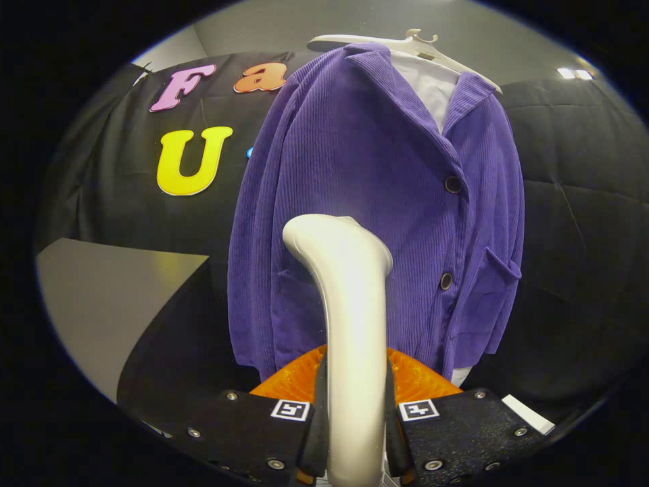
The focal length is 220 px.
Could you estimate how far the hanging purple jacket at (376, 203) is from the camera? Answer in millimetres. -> 209
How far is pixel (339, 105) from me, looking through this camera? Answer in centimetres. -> 18.7
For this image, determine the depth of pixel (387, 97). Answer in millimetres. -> 169
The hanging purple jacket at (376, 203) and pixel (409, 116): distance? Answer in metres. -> 0.110
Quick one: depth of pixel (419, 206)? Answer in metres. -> 0.210
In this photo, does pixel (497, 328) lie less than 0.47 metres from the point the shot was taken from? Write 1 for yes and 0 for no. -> 1
